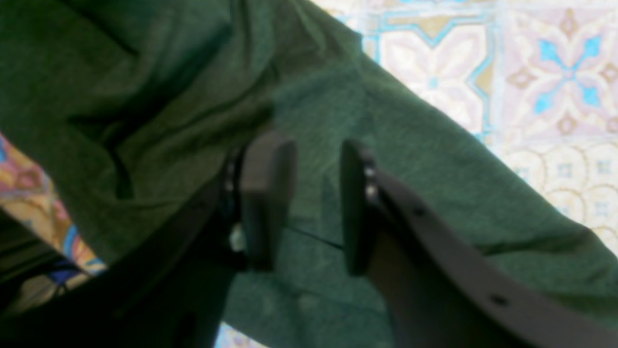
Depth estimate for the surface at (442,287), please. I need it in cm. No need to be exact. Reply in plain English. In this image, the depth of the surface at (442,287) is roughly 6 cm.
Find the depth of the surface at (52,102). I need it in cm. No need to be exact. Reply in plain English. The surface at (52,102) is at a depth of 16 cm.
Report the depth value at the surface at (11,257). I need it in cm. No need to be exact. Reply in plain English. The surface at (11,257) lies at roughly 22 cm from the camera.
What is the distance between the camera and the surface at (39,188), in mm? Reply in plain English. Relative to the camera, the surface at (39,188) sits at a depth of 173 mm.
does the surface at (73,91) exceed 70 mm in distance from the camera yes
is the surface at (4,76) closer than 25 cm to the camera yes
